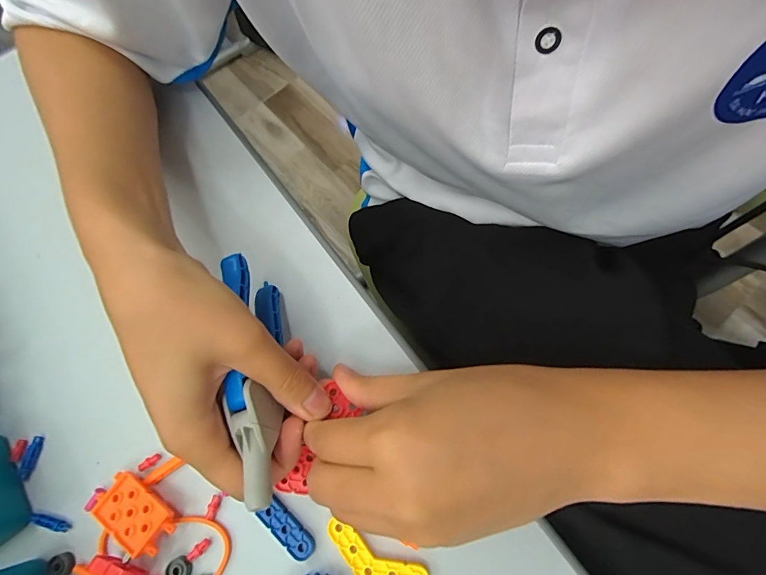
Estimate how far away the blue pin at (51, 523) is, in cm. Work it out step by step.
Endpoints: (30, 515), (71, 528)
True size ≈ 2.5 cm
Size in the image = sqrt((71 - 30)^2 + (528 - 515)^2) = 43 px
Focal length ≈ 400 px
Distance from the camera = focal length * true size / size in the image = 400 * 2.5 / 43 = 23.3 cm
